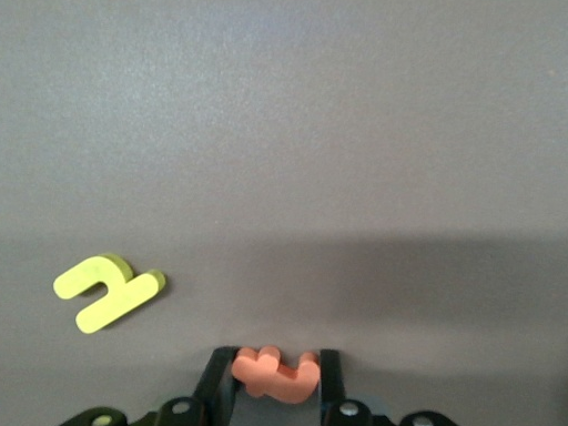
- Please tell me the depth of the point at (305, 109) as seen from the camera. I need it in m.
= 0.150
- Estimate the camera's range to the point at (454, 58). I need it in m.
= 0.144
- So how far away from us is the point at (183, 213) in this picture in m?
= 0.157
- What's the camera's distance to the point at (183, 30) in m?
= 0.152
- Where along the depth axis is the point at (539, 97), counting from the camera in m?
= 0.142
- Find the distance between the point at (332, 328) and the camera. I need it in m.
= 0.155
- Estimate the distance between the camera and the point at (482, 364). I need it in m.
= 0.150
